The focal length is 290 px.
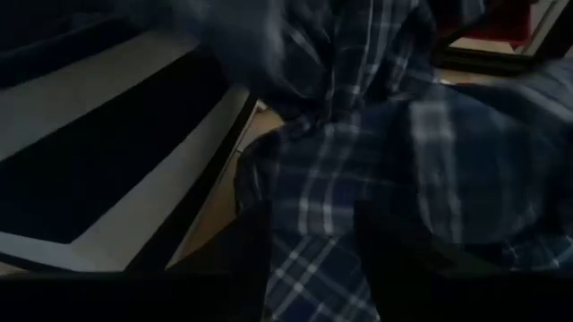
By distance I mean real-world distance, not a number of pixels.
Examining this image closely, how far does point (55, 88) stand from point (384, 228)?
130mm

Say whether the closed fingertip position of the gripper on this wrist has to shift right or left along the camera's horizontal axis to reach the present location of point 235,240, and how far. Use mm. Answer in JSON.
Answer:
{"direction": "left", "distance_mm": 23}

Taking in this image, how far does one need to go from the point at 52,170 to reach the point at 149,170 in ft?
0.227

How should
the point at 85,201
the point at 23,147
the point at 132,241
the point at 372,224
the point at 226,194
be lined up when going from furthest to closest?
the point at 226,194
the point at 132,241
the point at 85,201
the point at 23,147
the point at 372,224

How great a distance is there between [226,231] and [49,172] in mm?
100

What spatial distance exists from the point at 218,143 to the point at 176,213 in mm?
87

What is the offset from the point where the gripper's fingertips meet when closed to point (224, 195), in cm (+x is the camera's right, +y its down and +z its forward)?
(-9.2, 2.1, 26.0)

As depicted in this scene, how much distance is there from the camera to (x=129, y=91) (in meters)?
0.145

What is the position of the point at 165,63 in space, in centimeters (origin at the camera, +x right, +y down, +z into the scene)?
(-6.9, -5.6, 16.1)

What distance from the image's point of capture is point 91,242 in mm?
166

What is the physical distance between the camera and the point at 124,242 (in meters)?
0.192

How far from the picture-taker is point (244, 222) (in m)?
0.084

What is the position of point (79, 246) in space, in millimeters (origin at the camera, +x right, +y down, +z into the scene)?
(-116, 46, 159)

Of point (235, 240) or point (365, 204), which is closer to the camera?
point (235, 240)

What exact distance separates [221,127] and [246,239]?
241mm

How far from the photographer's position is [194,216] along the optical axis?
31.5 cm

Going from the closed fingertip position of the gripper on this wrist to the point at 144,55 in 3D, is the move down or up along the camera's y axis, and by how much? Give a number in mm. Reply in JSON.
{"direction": "up", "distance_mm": 73}

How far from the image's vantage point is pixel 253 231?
78 millimetres

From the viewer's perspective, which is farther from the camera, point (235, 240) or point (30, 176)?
point (30, 176)

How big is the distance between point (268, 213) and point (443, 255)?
0.051m

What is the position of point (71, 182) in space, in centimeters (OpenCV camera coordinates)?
(-10.4, 0.8, 13.7)

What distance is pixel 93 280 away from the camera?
0.115ft

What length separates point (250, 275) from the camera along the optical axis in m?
0.069

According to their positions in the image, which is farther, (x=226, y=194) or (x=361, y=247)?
(x=226, y=194)

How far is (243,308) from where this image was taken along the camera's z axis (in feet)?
0.214

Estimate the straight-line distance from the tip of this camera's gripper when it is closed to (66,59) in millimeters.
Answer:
113

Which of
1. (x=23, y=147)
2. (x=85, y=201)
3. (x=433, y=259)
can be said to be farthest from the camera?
(x=85, y=201)
